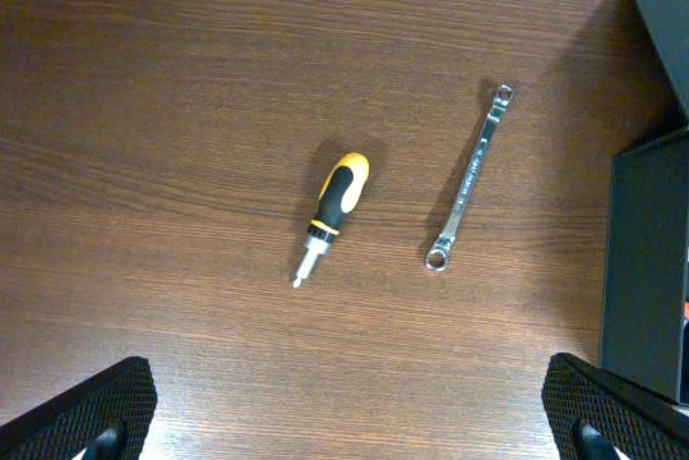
The remaining forward travel before the fingers are even with the silver wrench @ [437, 257] is 23 centimetres.
The image puts the yellow-and-black screwdriver @ [346, 179] at a depth of 33 centimetres.
In the photo, the silver wrench @ [437, 257] is found to the right of the gripper.
